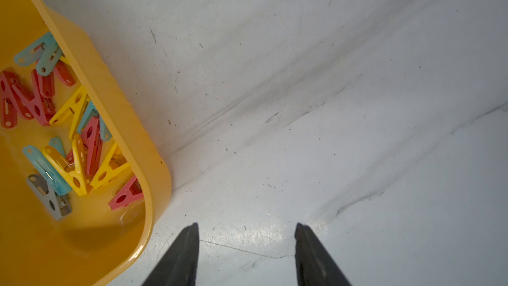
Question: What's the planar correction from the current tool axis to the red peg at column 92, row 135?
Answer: The sideways and vertical offset from the gripper's axis to the red peg at column 92, row 135 is 6.3 inches to the left and 1.0 inches down.

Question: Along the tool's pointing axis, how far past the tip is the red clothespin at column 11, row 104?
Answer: Roughly 5.9 inches.

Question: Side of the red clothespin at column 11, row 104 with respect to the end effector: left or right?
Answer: Left.

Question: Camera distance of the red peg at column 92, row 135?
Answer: 8.5 inches, roughly.

